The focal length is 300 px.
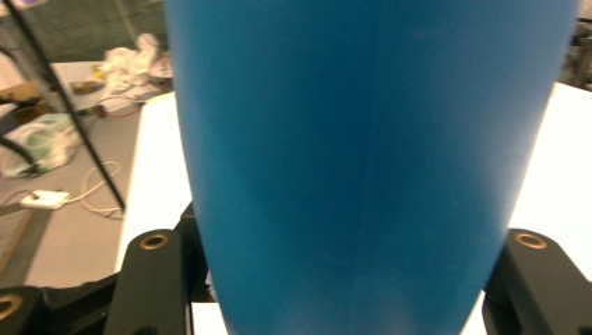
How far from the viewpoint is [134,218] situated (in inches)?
11.39

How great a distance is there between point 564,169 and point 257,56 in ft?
1.14

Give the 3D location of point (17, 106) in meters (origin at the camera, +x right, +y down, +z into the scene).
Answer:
(-2.027, -0.440, 2.199)

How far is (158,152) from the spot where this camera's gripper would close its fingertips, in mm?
328

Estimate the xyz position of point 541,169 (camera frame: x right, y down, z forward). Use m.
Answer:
(0.228, 0.002, 0.279)

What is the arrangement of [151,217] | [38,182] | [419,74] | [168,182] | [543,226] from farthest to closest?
[38,182], [168,182], [151,217], [543,226], [419,74]

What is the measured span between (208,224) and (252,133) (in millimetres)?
25

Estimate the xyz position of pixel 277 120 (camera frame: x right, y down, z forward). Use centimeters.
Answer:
(-0.3, -0.6, 4.2)

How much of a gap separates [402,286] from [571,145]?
0.36 metres

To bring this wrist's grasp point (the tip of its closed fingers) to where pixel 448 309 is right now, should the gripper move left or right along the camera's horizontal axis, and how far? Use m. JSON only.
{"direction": "right", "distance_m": 0.024}

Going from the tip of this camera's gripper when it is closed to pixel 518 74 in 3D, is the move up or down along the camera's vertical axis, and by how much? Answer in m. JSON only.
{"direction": "up", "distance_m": 0.019}

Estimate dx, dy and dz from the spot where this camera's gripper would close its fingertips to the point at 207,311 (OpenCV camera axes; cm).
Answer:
(-6.9, 9.3, 9.5)

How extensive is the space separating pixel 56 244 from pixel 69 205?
0.28m

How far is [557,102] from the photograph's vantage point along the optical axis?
0.38 metres

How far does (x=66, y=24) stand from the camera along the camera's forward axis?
2158 mm

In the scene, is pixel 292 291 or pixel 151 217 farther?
pixel 151 217

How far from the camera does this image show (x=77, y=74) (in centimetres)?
229.7

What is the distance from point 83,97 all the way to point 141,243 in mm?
2783

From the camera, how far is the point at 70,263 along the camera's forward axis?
1.17m

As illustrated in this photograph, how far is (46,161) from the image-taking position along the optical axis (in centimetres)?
184.0

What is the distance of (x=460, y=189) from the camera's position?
47 mm

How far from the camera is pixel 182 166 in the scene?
0.35 metres

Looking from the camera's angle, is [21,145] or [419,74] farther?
[21,145]

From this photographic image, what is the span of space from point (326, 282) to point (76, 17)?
9.218 feet

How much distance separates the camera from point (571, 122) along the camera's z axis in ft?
1.10

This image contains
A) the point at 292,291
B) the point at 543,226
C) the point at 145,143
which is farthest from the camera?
the point at 145,143

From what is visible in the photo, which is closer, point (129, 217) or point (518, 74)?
point (518, 74)
